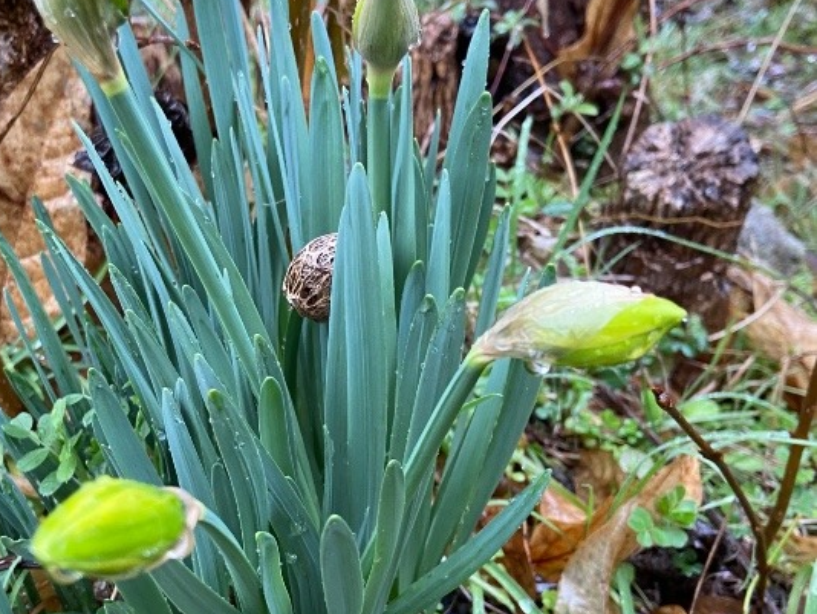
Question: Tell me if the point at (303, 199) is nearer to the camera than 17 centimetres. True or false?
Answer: False.

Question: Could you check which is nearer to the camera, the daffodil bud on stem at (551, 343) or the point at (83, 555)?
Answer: The point at (83, 555) is nearer the lens.

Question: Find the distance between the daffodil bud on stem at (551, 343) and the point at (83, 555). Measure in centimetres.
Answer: It comes to 10.3 centimetres.

